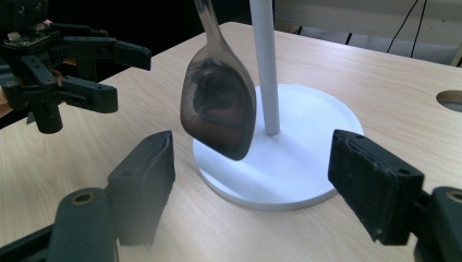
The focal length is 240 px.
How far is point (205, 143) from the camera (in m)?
0.230
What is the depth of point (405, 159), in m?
0.251
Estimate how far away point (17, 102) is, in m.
0.170
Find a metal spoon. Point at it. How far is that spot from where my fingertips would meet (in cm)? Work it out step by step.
Where the fingertips would meet: at (249, 144), depth ~ 11.2 cm
Metal spoon: at (218, 103), depth ~ 20.6 cm
Forward = object depth - fingertip depth = 20.6 - 11.2 = 9.4 cm
Right of the fingertips ~ -1.9 cm
Down from the fingertips ~ -3.0 cm
Straight-line distance = sqrt(forward**2 + right**2 + down**2) = sqrt(9.4**2 + (-1.9)**2 + (-3.0)**2) = 10.0 cm
